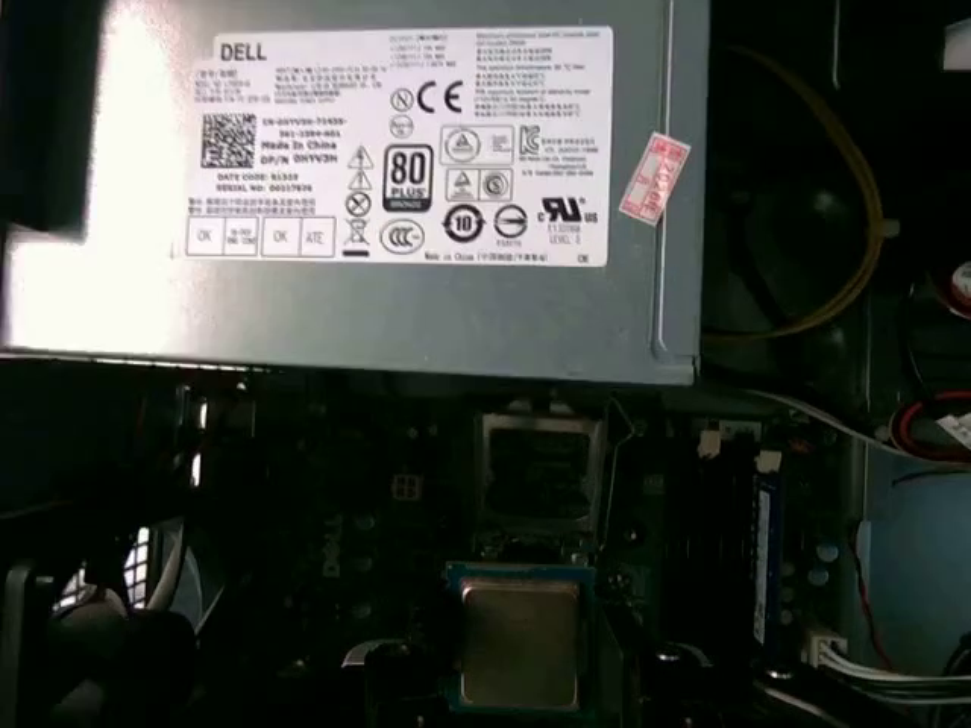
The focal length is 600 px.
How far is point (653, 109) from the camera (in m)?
0.103
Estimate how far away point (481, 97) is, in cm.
10.6
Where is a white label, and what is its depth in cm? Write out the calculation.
Location: (443, 144)
Opposite edges: (194, 139), (609, 147)
Apparent span = sqrt((609 - 194)^2 + (147 - 139)^2) = 415 px
Physical span: about 7.6 cm
Depth = focal length * physical span / apparent span = 600 * 7.6 / 415 = 11.0 cm
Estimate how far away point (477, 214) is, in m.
0.105
